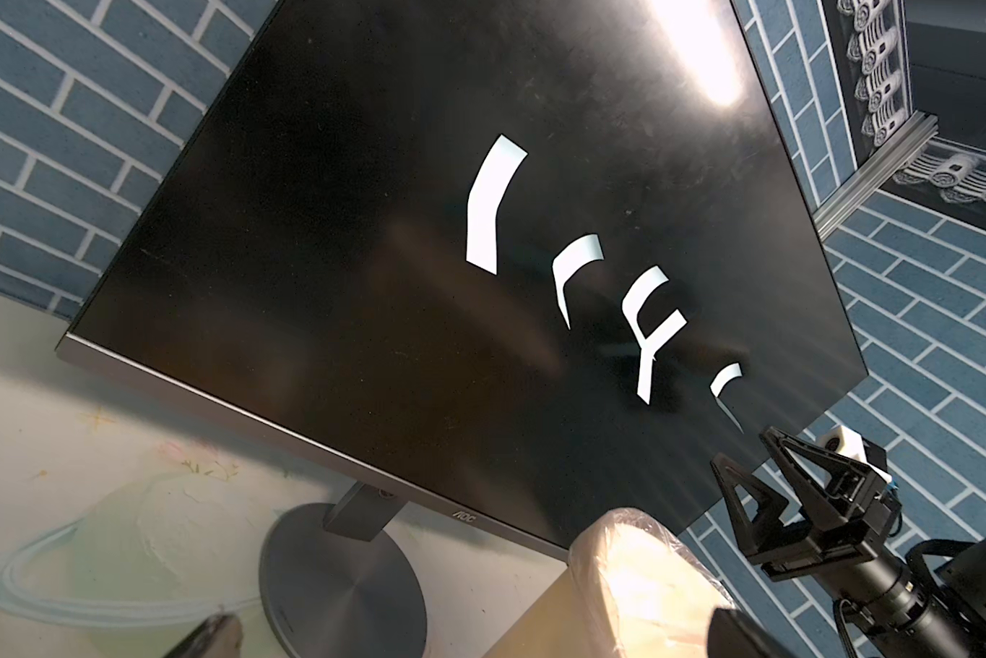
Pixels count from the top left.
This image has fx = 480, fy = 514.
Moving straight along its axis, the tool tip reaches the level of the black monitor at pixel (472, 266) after 22 centimeters.
